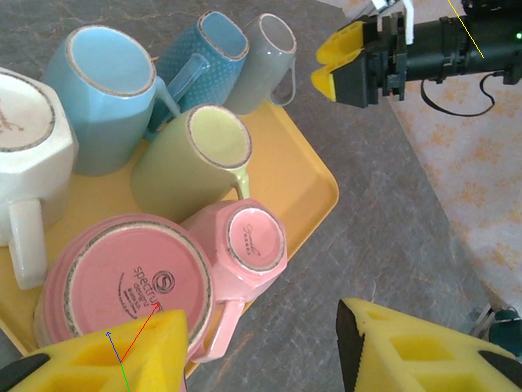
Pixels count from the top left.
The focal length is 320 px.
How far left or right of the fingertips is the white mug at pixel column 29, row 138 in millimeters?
119 mm to the left
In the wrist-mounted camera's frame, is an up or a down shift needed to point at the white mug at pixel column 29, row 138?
Up
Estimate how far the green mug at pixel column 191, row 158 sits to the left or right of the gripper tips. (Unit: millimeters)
51 mm to the left
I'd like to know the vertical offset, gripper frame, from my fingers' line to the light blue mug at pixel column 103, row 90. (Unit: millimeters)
45 mm up
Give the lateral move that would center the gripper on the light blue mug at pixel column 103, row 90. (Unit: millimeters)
102 mm to the left
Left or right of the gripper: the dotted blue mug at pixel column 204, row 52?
Left
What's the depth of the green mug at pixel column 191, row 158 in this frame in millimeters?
Roughly 232 mm
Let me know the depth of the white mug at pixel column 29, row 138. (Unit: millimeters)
Roughly 162 mm
